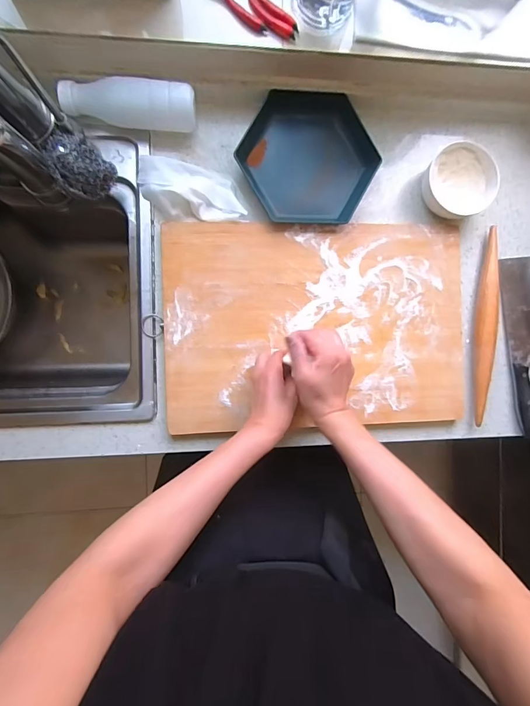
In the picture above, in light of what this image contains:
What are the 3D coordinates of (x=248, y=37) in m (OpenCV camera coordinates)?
(-0.021, -0.420, 0.503)

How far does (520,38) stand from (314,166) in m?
0.332

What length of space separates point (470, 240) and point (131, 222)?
542 mm

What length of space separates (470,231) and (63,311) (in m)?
0.763

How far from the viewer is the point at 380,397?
592 millimetres

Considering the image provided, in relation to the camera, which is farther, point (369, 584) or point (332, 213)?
point (332, 213)

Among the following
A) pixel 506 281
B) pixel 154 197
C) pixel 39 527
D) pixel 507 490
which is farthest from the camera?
pixel 39 527

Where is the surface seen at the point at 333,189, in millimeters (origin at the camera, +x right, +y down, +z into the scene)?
(106, -253, 584)

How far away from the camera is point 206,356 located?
56.3 centimetres

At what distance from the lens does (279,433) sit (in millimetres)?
480

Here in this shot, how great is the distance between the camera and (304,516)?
1.664 ft

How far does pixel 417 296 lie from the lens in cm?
59.3

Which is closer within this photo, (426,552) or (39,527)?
(426,552)

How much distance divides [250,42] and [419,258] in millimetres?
384

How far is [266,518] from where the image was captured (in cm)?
49.9

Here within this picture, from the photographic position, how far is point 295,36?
49.8cm

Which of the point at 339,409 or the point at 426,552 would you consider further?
the point at 339,409

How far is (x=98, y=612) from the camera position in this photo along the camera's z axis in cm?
28.0

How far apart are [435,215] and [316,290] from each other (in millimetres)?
232

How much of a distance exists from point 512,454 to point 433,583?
36.26 inches

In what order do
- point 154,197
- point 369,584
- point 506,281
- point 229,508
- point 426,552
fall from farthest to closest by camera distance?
point 506,281 → point 154,197 → point 229,508 → point 369,584 → point 426,552

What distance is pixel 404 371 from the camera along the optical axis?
1.948 ft

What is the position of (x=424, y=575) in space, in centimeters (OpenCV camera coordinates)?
(15.5, 21.6, 36.8)
